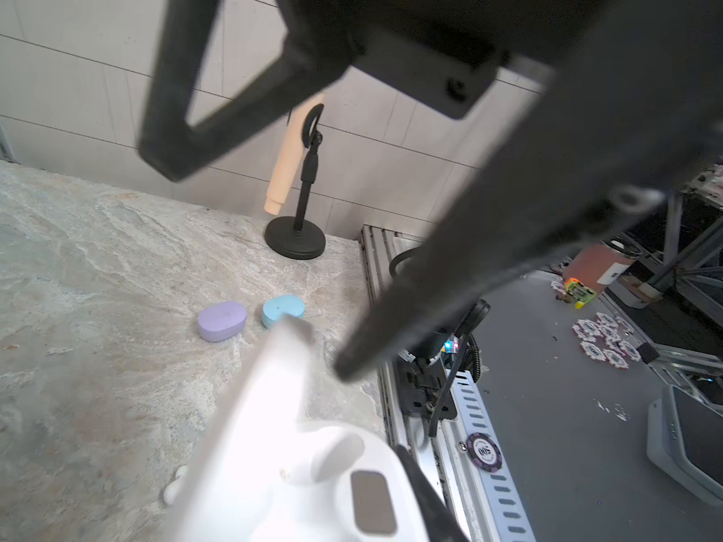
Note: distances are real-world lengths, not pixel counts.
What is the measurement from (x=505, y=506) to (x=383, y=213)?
0.508 metres

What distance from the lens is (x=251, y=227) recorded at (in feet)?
1.808

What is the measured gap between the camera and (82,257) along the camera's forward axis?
0.376m

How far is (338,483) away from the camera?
59 millimetres

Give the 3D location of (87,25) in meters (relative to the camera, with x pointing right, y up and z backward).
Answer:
(-0.426, 0.357, -0.440)

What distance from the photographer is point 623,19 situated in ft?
0.124

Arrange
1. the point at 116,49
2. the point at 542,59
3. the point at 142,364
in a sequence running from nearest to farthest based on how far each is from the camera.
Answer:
the point at 542,59 → the point at 142,364 → the point at 116,49

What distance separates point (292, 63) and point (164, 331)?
345 millimetres

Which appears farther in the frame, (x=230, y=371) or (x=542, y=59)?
(x=230, y=371)

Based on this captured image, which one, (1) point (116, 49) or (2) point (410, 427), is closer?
(2) point (410, 427)

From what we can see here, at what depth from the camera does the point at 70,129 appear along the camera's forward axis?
512 mm

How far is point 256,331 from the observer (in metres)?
0.385

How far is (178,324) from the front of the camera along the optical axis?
13.85 inches

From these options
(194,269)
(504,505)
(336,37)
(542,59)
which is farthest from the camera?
(194,269)

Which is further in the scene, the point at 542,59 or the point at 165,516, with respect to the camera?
the point at 165,516

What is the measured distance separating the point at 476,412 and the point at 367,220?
0.419 metres

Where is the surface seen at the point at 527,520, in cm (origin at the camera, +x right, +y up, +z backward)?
(16.9, -24.1, -32.3)

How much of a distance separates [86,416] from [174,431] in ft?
0.267

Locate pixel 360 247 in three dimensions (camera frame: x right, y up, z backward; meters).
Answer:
(-0.008, 0.042, -0.622)

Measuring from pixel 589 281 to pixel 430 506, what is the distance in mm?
819

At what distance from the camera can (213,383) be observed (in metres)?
0.313

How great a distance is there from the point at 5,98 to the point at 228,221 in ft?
1.408

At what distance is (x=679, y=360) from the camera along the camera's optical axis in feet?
2.079
